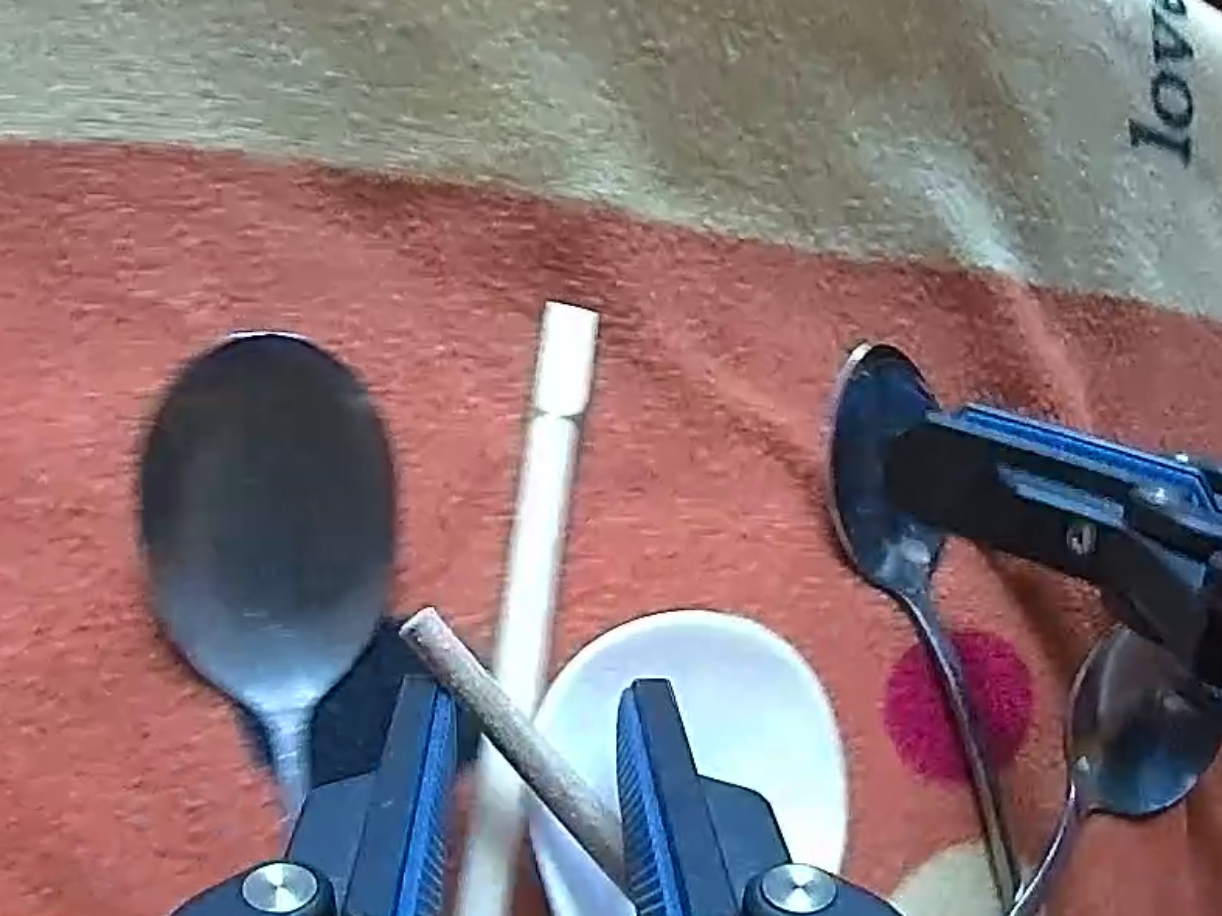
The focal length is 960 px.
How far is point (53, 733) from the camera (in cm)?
11.9
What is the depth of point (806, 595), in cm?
15.5
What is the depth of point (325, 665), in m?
0.13
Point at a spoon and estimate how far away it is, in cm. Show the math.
Pixel: (261, 474)
Edge pixels: (267, 334), (267, 745)
Size in the image = 745 - 334 = 411 px
Physical size ≈ 5.7 cm
Distance = focal length * physical size / size in the image = 960 * 5.7 / 411 = 13.3 cm
